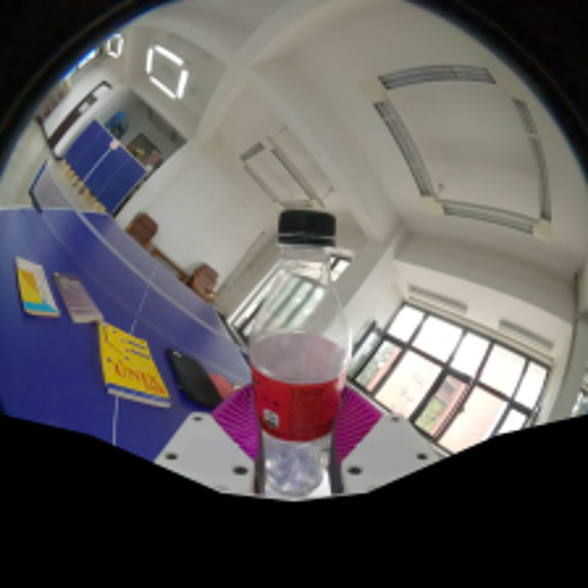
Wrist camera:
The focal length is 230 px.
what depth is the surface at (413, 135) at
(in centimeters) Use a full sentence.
The z-distance from the camera to the surface at (413, 135) is 197.1 cm.
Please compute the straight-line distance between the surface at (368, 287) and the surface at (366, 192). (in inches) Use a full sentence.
The direct distance between the surface at (368, 287) and the surface at (366, 192) works out to 56.4 in.
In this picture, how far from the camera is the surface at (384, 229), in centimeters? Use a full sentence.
From the viewpoint of this photo, the surface at (384, 229) is 344.3 cm away.
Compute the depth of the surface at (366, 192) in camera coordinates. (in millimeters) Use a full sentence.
From the lens, the surface at (366, 192) is about 3030 mm away.
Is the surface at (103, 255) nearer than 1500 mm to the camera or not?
Yes.
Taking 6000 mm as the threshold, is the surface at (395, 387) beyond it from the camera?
No.
